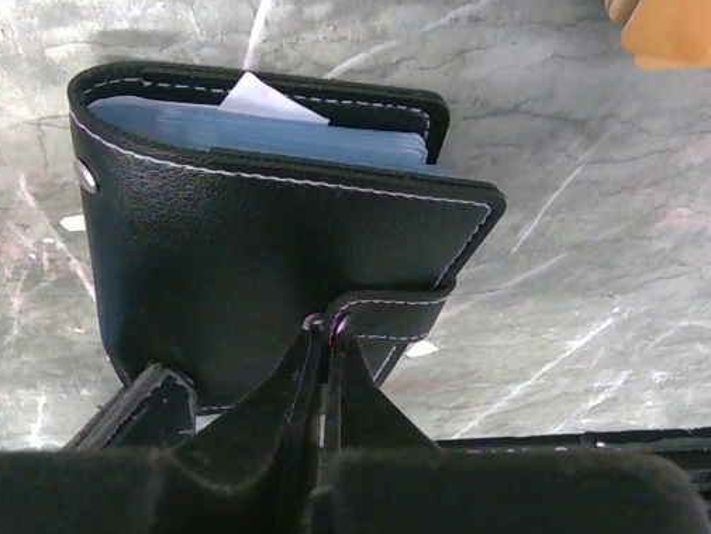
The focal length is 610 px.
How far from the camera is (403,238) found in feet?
0.409

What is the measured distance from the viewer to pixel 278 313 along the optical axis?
0.144 m

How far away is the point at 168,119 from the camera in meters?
0.108

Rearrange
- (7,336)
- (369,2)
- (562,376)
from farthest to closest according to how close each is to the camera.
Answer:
1. (562,376)
2. (7,336)
3. (369,2)

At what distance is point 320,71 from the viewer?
0.371 ft

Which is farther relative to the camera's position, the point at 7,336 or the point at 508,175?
the point at 7,336

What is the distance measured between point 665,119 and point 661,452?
199 mm

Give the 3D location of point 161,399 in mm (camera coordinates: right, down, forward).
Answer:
(-52, 35, 162)

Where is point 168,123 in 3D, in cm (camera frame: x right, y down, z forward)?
(-3.3, -2.5, 10.8)

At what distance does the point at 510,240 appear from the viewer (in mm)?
154

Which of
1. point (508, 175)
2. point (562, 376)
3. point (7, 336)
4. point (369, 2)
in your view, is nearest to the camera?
point (369, 2)

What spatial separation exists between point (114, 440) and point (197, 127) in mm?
87

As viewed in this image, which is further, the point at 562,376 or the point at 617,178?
the point at 562,376

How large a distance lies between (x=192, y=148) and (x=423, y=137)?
0.045 metres

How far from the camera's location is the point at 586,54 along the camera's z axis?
11.4 cm

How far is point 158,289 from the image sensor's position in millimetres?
134

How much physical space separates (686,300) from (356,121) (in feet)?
0.405

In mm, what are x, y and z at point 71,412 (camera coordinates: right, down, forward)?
(-100, 51, 212)

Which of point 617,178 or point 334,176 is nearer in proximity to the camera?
point 334,176

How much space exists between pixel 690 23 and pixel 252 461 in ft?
0.310

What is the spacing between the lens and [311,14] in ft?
0.342

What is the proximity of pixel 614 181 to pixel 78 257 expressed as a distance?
0.129 m

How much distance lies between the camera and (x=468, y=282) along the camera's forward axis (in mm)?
167
